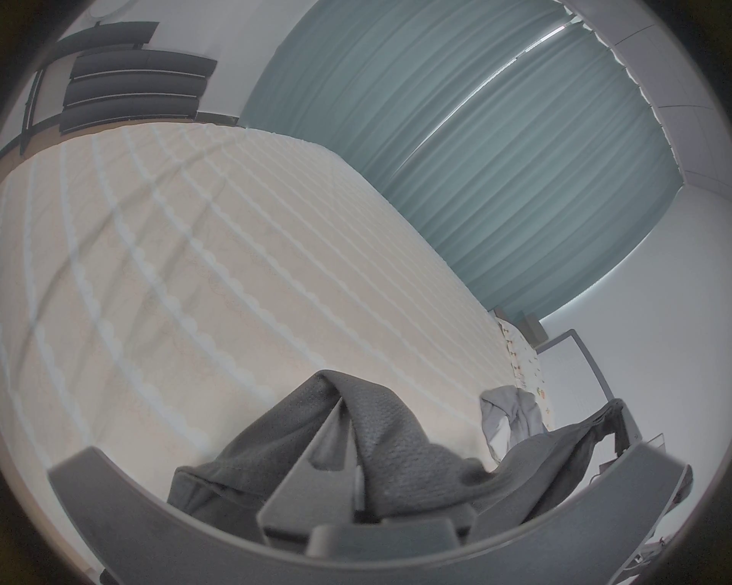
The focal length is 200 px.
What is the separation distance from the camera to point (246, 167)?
0.38 m

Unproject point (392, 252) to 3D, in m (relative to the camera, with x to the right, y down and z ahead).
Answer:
(0.090, -0.131, 0.637)

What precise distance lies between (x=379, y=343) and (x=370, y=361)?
45 mm

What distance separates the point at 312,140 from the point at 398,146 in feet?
2.29

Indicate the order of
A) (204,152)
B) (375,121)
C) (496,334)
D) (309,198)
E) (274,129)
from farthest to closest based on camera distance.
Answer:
(274,129) > (375,121) > (496,334) > (309,198) > (204,152)

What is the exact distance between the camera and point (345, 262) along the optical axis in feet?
1.38

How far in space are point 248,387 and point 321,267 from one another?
23.7 cm

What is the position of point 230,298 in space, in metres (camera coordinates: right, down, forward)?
(-0.163, 0.007, 0.211)

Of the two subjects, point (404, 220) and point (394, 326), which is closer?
point (394, 326)

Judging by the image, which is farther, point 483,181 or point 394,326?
point 483,181

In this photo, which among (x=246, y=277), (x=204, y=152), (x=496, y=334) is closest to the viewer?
(x=246, y=277)

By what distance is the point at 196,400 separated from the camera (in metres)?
0.13

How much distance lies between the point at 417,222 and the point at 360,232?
98.2cm

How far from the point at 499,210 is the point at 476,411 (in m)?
1.30

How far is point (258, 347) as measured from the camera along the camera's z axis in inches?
8.03

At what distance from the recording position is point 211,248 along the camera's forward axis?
22.5cm

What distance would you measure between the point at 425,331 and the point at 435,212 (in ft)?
3.70

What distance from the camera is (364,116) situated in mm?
1123

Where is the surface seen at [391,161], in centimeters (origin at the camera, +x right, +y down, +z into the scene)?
(18.6, -92.4, 123.5)

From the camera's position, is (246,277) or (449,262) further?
(449,262)

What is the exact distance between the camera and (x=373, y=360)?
0.31 m

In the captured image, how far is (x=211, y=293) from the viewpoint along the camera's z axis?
196 mm

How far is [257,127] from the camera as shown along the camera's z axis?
1361 mm
